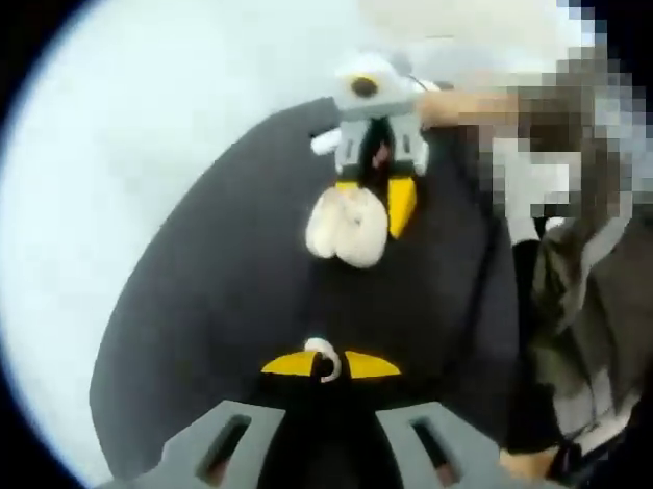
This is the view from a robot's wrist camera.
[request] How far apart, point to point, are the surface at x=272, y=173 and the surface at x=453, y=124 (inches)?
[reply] I'd say 11.8 inches.
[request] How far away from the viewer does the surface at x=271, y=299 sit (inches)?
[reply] Roughly 7.3 inches.
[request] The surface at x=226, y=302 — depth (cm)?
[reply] 20.3 centimeters or so.
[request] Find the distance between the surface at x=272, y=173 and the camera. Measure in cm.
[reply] About 34.8 centimeters.
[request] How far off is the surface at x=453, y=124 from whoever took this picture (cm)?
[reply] Approximately 25.2 centimeters.
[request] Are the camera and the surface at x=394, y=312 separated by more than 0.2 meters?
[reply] No
